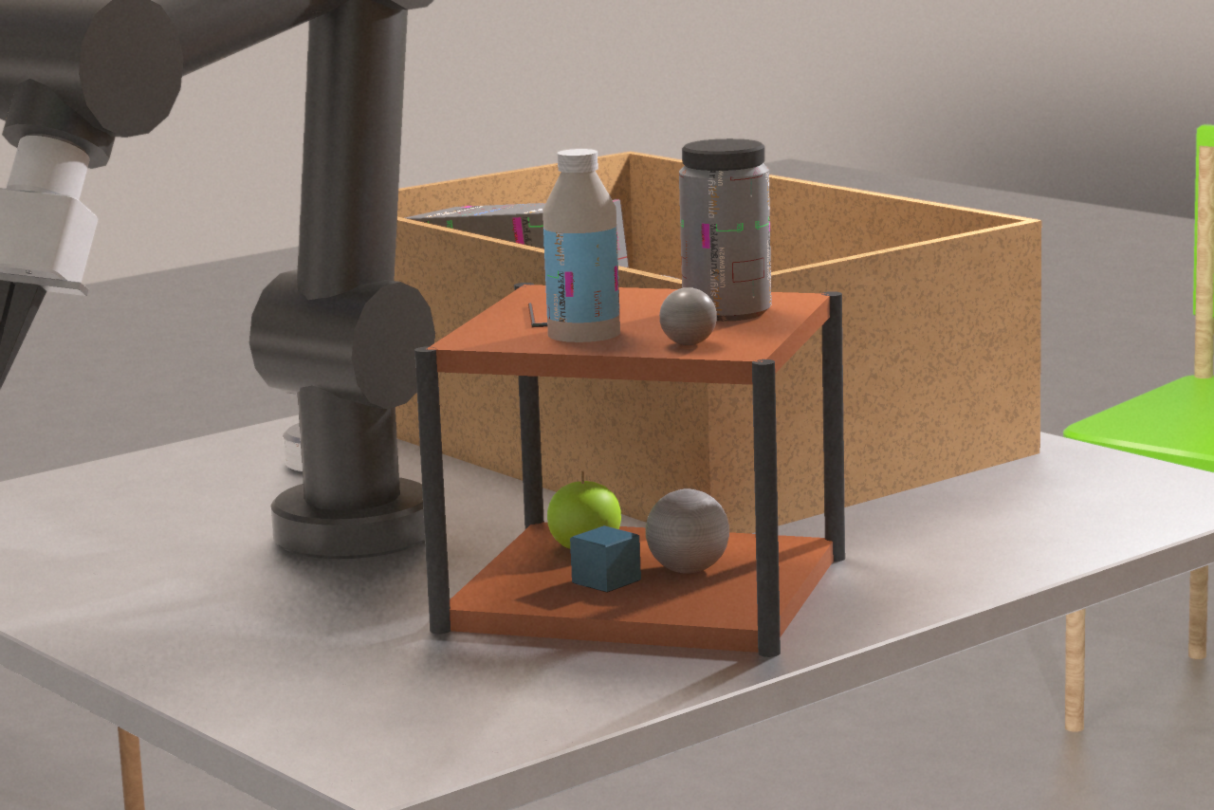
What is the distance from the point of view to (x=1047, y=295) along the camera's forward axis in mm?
6870

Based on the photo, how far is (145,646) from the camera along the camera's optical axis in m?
2.057

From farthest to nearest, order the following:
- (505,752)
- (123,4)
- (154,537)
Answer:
(154,537) → (123,4) → (505,752)

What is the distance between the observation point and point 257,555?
2.272m

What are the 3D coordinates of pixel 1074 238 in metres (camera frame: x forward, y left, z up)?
(7.573, -1.320, 0.470)

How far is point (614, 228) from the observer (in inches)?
79.26

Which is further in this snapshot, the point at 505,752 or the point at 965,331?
the point at 965,331

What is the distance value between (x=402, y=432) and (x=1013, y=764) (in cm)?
155.9

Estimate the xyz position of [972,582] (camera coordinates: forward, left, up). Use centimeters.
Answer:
(213.6, -29.1, -14.2)

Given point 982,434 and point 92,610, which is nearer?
point 92,610

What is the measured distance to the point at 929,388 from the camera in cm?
238.7

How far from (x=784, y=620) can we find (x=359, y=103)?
0.560 meters

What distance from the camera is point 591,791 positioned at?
12.546 feet

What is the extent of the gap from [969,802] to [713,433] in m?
1.647

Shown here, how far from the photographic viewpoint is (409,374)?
2.260 m

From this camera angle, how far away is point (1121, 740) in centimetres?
394.2

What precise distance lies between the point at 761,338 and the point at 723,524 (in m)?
0.175
